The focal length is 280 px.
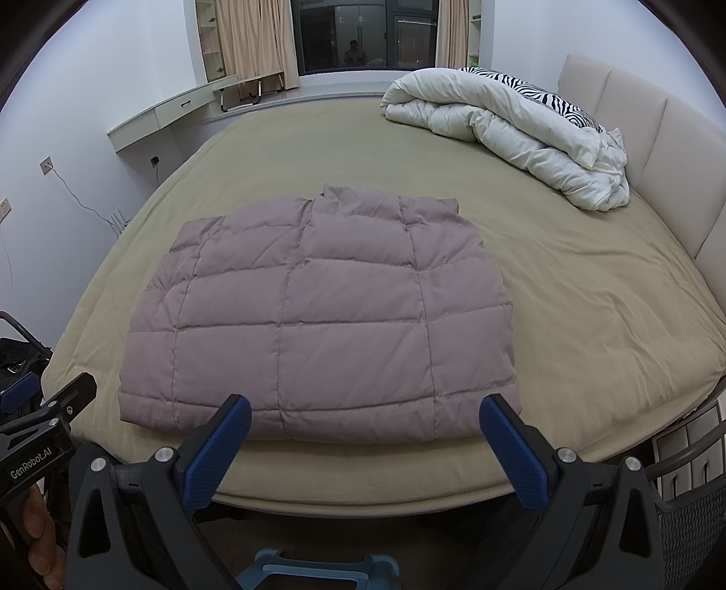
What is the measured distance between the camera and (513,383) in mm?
257

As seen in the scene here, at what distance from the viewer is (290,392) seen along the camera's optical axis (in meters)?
0.239

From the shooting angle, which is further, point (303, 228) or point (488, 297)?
point (303, 228)

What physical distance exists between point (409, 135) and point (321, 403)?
3.099 feet

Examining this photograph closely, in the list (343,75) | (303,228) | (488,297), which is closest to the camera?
(488,297)

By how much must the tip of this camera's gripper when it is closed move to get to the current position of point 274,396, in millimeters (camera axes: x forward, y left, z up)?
(108, 83, -39)

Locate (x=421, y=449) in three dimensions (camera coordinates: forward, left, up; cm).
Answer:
(24.2, -5.6, -13.0)

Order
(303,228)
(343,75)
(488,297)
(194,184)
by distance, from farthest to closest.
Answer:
(343,75), (194,184), (303,228), (488,297)

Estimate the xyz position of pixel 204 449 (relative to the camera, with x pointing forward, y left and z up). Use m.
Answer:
(0.074, 0.053, -0.045)

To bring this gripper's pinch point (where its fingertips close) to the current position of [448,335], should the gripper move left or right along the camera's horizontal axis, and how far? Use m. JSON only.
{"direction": "right", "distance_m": 0.083}

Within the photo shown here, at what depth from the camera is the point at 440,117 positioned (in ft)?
2.577

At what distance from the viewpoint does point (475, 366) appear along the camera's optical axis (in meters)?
0.257

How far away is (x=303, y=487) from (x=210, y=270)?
27.0cm

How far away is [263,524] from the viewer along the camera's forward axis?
64.8 centimetres

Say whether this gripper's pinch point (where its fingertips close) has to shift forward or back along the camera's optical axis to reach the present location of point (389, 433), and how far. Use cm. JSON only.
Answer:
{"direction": "forward", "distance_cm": 10.9}

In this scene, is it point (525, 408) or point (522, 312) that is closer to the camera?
point (525, 408)

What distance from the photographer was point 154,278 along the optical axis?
331 mm

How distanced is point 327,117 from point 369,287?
1.144 metres

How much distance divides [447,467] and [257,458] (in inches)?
7.31

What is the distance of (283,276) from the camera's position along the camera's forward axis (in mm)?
291

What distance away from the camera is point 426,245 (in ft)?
1.087

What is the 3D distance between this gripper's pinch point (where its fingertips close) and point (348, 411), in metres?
0.120

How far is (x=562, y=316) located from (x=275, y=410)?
0.402 metres

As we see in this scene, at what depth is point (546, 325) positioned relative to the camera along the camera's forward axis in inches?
13.09

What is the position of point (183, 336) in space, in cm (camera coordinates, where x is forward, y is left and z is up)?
(26.5, 20.3, -2.5)

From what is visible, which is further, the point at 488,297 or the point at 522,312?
the point at 522,312

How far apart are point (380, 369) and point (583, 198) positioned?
2.415 feet
